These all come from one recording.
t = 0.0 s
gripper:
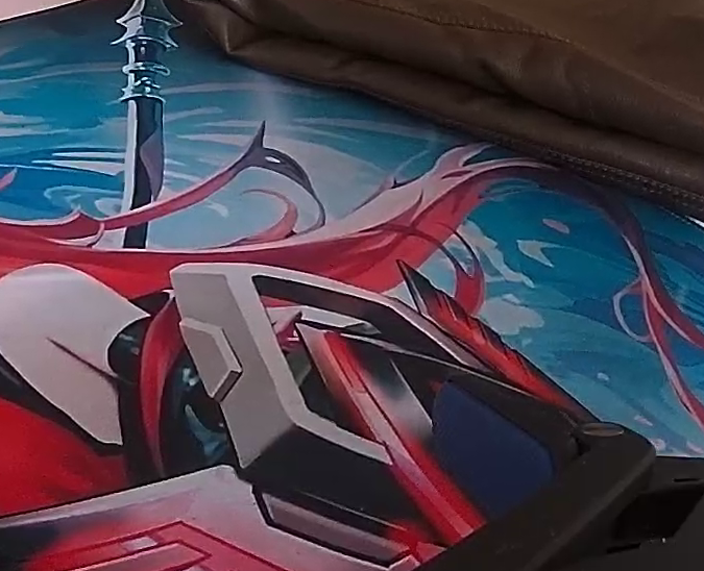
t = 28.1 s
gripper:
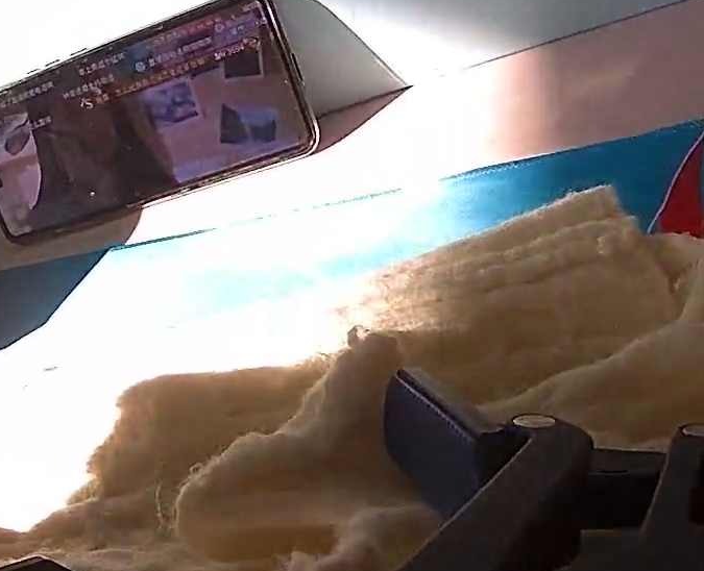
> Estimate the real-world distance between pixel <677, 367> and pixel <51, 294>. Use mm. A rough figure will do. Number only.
251
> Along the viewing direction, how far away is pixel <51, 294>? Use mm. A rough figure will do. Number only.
305
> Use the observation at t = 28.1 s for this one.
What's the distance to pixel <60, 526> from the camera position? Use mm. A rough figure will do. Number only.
169
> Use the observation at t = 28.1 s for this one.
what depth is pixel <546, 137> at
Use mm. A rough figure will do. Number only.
282
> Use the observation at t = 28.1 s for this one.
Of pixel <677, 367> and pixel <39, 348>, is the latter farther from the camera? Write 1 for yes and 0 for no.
1
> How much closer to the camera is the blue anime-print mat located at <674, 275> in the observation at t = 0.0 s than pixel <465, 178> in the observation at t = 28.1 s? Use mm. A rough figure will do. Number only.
40
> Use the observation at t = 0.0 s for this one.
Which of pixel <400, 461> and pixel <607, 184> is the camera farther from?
pixel <607, 184>
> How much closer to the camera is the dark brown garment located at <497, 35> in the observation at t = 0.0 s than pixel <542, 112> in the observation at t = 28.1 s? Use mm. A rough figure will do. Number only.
41
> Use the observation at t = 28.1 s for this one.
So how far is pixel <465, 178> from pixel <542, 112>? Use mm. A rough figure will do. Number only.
48
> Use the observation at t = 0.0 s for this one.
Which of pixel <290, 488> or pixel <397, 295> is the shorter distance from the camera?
pixel <290, 488>
